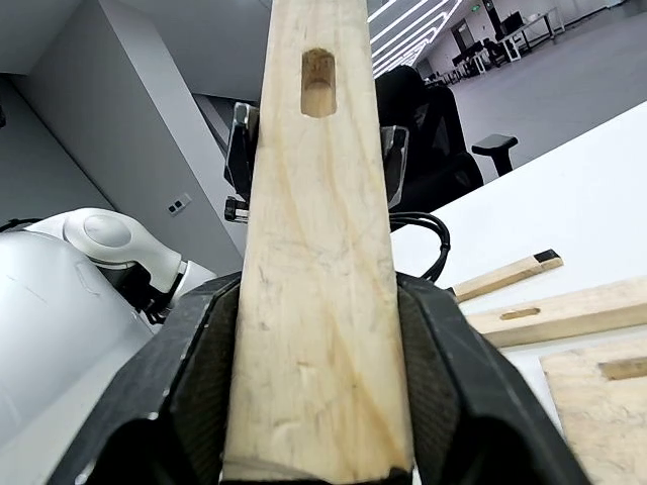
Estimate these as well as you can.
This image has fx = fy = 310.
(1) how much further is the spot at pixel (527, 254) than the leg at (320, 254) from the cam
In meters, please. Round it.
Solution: approximately 0.30 m
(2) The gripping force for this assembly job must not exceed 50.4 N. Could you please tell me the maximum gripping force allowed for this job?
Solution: The maximum gripping force allowed is 50.4 N.
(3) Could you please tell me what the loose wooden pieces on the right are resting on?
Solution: The loose wooden pieces are resting on a white tabletop.
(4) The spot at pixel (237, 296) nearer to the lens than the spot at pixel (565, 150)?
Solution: yes
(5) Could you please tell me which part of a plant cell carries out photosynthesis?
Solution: Photosynthesis takes place in the chloroplasts.
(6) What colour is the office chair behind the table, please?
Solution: The office chair is black.
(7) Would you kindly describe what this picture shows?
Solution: A dark gripper holds a slotted wooden bar in front of a white table with more wooden pieces, with part of a white robot arm on the left and an office space behind.
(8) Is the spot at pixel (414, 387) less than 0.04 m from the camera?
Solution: no
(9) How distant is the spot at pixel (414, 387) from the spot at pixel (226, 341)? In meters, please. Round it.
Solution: approximately 0.04 m
